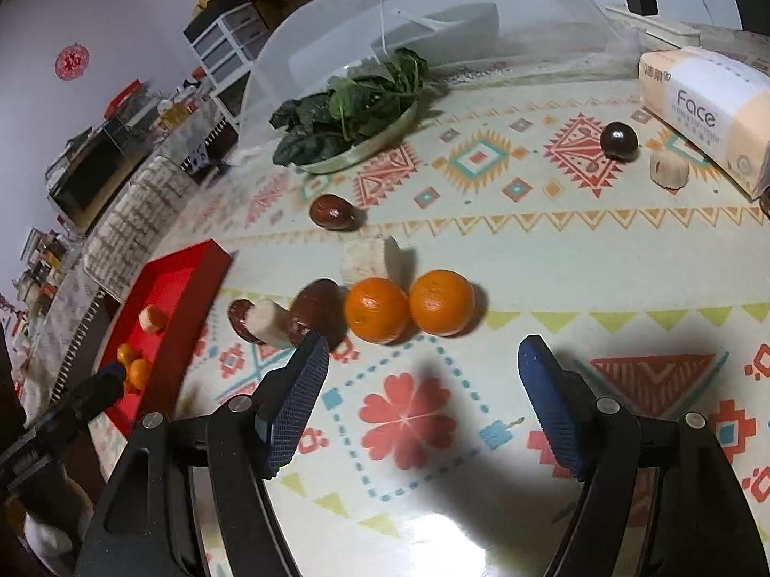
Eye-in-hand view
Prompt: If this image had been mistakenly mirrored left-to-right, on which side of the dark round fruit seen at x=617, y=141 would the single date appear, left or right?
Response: Right

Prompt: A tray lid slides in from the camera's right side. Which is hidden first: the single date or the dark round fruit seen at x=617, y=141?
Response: The dark round fruit

